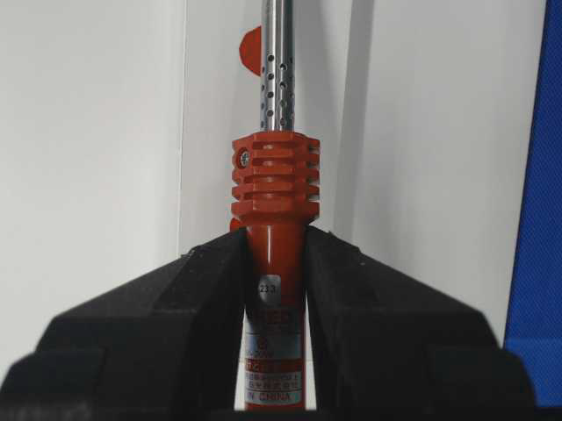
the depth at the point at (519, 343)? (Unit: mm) 263 mm
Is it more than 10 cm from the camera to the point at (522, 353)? Yes
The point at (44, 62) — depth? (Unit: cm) 20.1 cm
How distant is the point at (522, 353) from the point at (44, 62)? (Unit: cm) 23.7 cm
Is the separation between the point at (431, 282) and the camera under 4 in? No
